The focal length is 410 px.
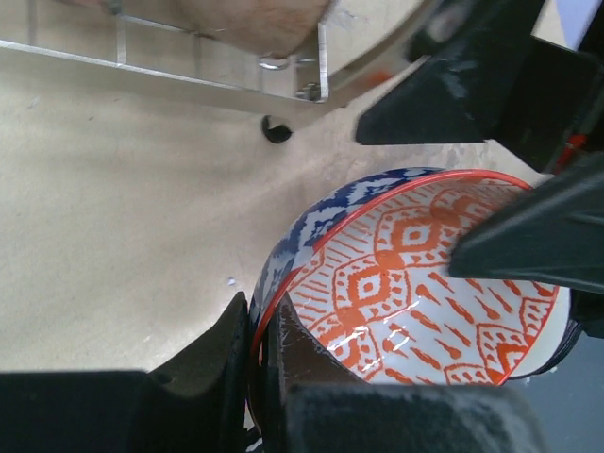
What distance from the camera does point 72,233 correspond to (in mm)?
219

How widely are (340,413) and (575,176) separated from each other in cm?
11.0

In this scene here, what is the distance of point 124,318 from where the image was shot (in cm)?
23.1

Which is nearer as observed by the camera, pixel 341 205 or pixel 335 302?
pixel 341 205

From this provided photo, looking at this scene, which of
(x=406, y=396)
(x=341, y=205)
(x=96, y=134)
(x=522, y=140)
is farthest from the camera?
(x=96, y=134)

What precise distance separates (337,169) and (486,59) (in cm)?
14.9

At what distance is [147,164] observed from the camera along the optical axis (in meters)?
0.243

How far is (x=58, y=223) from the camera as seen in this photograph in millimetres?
216

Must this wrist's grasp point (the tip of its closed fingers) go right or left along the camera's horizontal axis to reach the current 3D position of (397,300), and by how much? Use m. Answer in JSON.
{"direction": "right", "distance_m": 0.054}

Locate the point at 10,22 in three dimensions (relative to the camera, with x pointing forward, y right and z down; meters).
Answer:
(0.208, -0.155, -0.109)

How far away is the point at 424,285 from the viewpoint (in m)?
0.173

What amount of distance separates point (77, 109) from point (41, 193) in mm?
52

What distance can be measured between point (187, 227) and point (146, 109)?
0.077 m

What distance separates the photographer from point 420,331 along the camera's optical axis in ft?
0.572

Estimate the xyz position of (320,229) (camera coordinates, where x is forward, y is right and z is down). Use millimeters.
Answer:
(115, 5, 1)

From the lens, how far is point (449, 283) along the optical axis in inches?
6.83

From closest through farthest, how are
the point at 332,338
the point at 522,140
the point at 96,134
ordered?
the point at 332,338
the point at 522,140
the point at 96,134

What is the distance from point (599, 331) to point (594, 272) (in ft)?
0.844

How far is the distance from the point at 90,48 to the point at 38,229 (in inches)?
4.24

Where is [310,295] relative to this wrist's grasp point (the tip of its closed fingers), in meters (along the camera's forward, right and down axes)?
(0.011, 0.017, 0.001)

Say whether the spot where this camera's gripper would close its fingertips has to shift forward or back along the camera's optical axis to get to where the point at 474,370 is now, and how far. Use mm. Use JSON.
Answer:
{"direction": "forward", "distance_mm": 24}

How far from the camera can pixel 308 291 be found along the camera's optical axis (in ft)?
0.517

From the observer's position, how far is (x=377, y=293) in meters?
0.171

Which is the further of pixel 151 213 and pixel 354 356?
pixel 151 213

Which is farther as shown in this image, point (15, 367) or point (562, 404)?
point (562, 404)

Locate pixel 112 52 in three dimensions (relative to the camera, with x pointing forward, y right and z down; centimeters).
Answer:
(23.5, -11.2, -10.3)

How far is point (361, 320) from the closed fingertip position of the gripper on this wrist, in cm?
4.6
